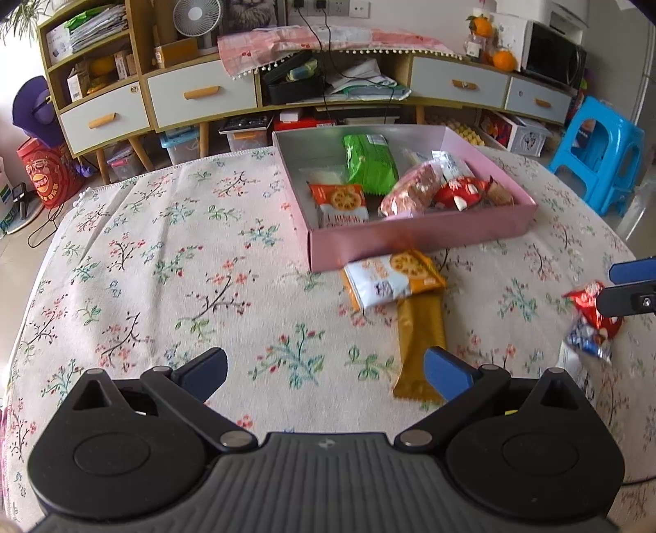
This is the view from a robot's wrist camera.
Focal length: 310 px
| straight-line distance the surface at column 493, row 353 to the surface at column 536, row 154 | 1.519m |
| the surface at column 130, row 294 z-depth | 0.236m |
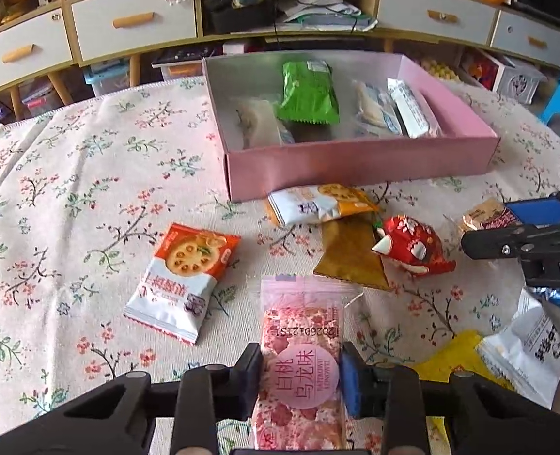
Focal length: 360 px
| straight-line distance the surface at column 491, row 411 to the surface at column 439, row 132 | 0.305m |
| the surface at column 476, row 152 z-depth | 0.293m |
